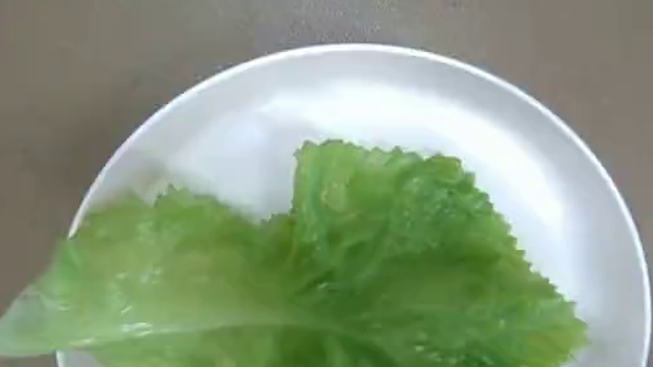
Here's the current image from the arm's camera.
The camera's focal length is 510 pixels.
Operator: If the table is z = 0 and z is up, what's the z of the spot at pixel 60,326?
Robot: 2.9 cm.
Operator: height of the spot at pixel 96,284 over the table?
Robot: 2.5 cm.
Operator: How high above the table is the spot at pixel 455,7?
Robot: 0.0 cm.
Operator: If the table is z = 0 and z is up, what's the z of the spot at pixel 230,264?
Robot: 1.6 cm.
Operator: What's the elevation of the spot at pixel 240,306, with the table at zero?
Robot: 1.9 cm.
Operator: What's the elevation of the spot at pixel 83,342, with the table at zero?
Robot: 2.7 cm.
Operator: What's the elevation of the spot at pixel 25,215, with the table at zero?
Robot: 0.0 cm.
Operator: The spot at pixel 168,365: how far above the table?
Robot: 1.6 cm.
